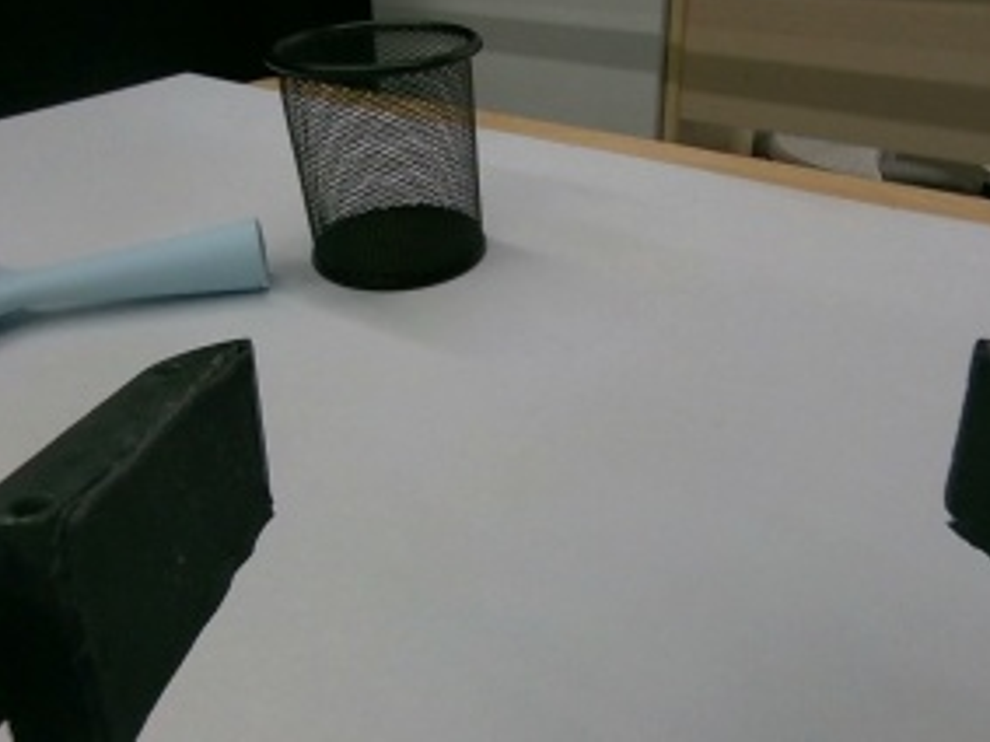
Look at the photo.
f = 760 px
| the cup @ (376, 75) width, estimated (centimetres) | 7.5 |
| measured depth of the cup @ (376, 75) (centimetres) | 28.7 |
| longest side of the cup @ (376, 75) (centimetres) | 12.4 |
